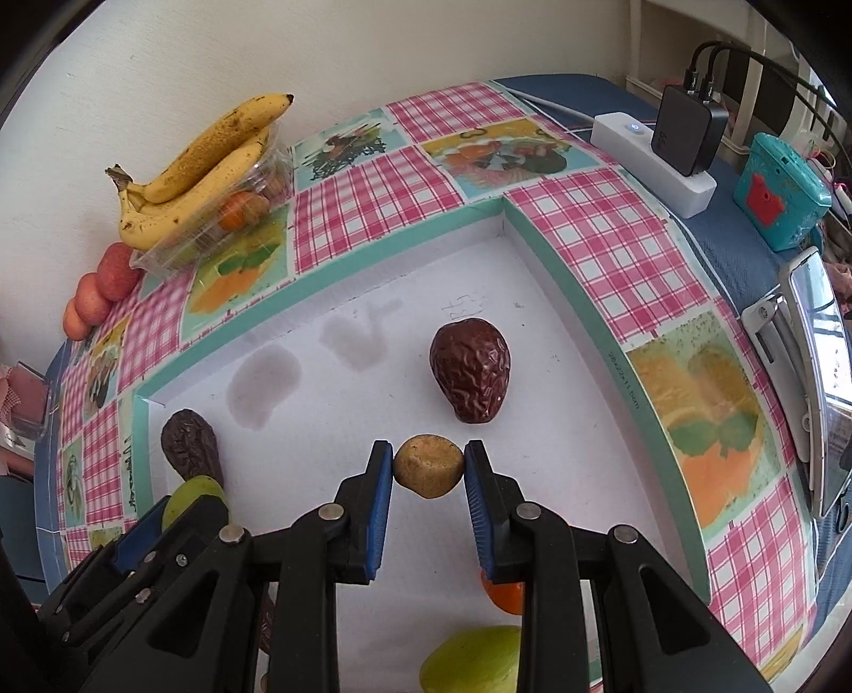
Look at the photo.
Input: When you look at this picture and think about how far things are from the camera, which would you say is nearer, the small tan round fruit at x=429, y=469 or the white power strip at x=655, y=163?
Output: It looks like the small tan round fruit is nearer.
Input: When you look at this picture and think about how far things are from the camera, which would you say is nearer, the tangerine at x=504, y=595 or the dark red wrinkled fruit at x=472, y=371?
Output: It looks like the tangerine is nearer.
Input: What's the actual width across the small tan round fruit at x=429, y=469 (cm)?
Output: It measures about 2.5 cm.
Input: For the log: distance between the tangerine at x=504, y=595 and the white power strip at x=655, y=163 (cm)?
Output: It comes to 28.5 cm.
